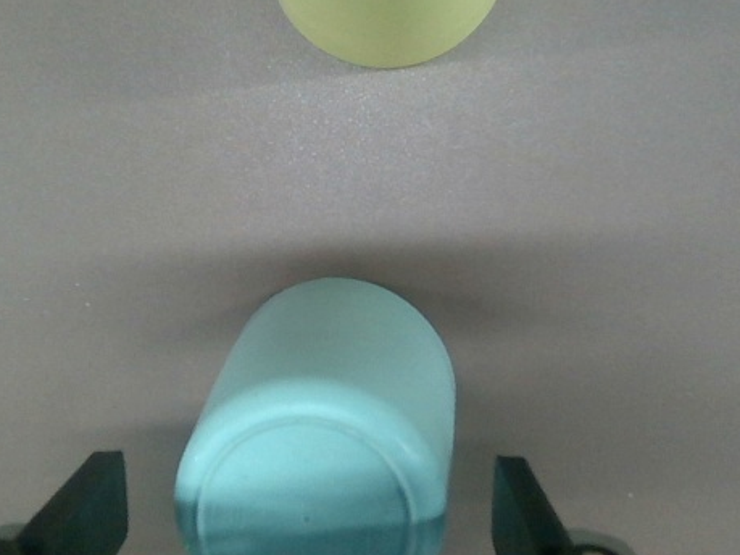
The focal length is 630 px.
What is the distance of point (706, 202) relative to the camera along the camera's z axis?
0.196 metres

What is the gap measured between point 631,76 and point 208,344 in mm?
160

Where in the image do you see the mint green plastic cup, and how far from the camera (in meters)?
(316, 460), 0.122 meters

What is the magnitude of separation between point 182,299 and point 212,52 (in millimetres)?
81

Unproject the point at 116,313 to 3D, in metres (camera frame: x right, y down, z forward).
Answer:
(-0.084, 0.012, 0.207)

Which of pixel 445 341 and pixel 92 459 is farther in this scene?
pixel 445 341

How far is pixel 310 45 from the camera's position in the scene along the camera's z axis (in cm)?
19.3

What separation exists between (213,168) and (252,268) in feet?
0.114

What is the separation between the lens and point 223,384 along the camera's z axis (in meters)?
0.146

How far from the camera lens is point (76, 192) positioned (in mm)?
202

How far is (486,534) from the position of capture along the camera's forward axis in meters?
0.213

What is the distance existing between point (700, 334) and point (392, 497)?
0.130 m

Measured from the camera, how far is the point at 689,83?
7.54 inches

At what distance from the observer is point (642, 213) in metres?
0.197

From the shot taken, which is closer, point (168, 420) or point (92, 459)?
point (92, 459)

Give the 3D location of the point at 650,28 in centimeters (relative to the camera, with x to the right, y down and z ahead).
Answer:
(8.7, -7.7, 19.0)

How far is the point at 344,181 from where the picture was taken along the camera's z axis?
7.83 inches
